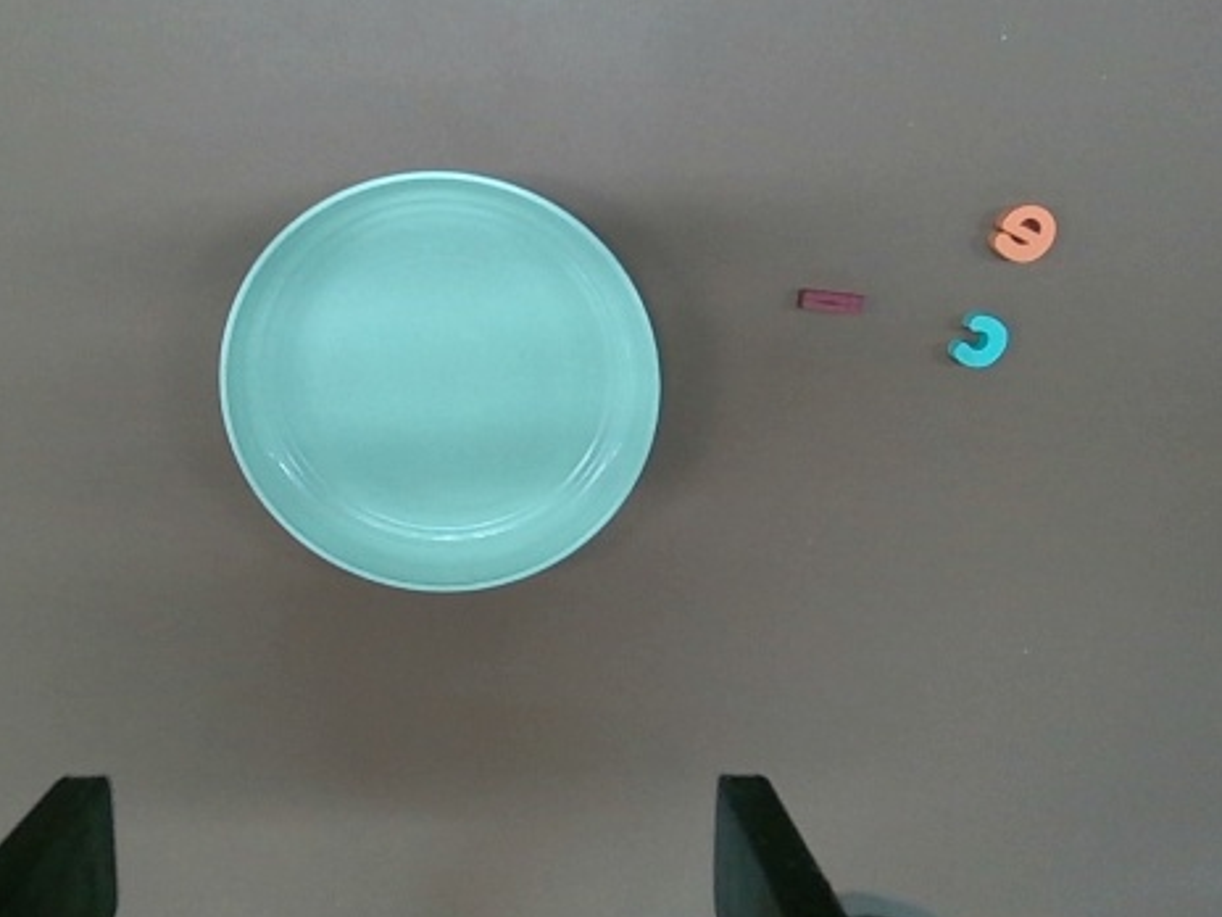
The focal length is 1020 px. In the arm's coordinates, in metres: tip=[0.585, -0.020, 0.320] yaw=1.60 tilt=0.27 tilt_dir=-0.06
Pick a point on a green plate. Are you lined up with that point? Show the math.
Green plate: pixel (441, 372)
Spot straight below the gripper: (474, 299)
Offset right in the image ≈ -0.017 m
Offset up in the image ≈ -0.035 m
Image right, in the arm's axes = (cos(yaw), sin(yaw)) = (cos(1.60), sin(1.60)) = (-0.029, 1.000)
Image up, in the arm's axes = (-sin(yaw), cos(yaw)) = (-1.000, -0.029)
Move = offset right × image right + offset up × image up = -0.017 × (-0.029, 1.000) + (-0.035) × (-1.000, -0.029) = (0.035, -0.016) m
Goal = tip + move = (0.585, -0.020) + (0.035, -0.016) = (0.620, -0.036) m
Distance to move = √(0.035² + (-0.016)²) = 0.038 m
Lined up (within 0.02 m)? 0.038 ≥ 0.02, so no
